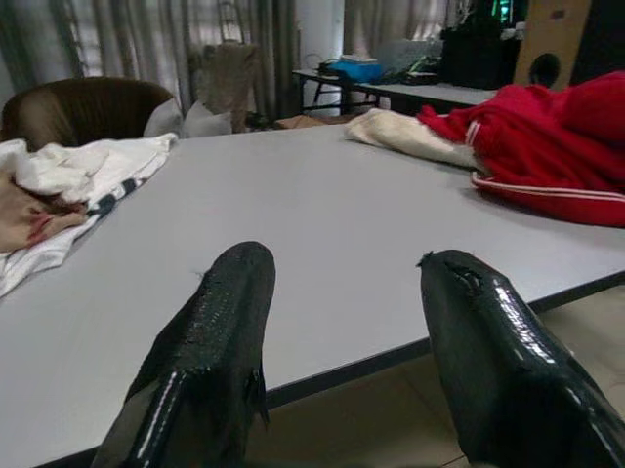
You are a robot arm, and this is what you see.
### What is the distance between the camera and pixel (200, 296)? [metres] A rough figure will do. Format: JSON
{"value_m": 0.07}

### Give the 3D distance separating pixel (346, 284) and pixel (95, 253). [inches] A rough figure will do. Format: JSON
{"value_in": 10}

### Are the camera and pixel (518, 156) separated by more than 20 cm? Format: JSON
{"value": true}

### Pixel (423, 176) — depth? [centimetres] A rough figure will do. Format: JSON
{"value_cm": 60}

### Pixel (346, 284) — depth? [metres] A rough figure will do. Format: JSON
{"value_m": 0.34}

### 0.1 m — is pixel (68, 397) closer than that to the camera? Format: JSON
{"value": false}

